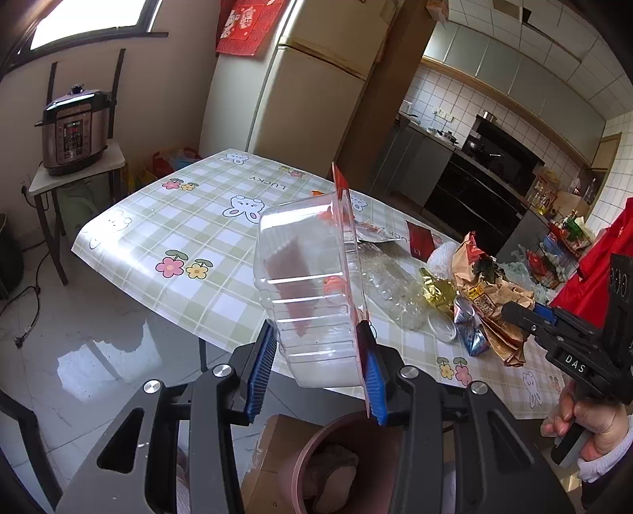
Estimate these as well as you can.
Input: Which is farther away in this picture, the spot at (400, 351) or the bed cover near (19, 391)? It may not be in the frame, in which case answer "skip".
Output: skip
Input: Looking at this photo, would you say the spot at (271, 170) is nearer to the camera than the pink bin near (337, 463)? It may not be in the frame, in which case answer "skip".
Output: no
Input: Going by depth from the camera, is the spot at (434, 327) the nearer one relative to the spot at (259, 271)?
Output: no
Input: ok so the spot at (319, 467) and the spot at (482, 406), which one is further away from the camera in this shot
Output: the spot at (319, 467)
